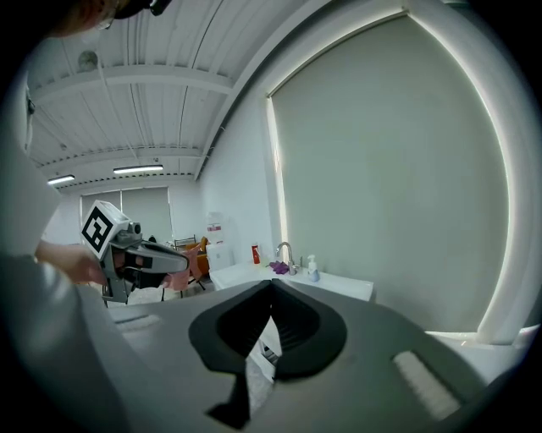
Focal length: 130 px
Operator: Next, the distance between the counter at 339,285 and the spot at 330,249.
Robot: around 27 centimeters
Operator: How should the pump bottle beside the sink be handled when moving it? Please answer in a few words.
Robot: Keep it upright and grip its body.
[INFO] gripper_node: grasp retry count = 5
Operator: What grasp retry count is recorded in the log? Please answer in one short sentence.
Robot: The recorded grasp retry count is 5.
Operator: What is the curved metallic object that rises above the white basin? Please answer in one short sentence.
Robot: It is a faucet.
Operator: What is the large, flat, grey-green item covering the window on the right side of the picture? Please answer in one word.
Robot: Blind
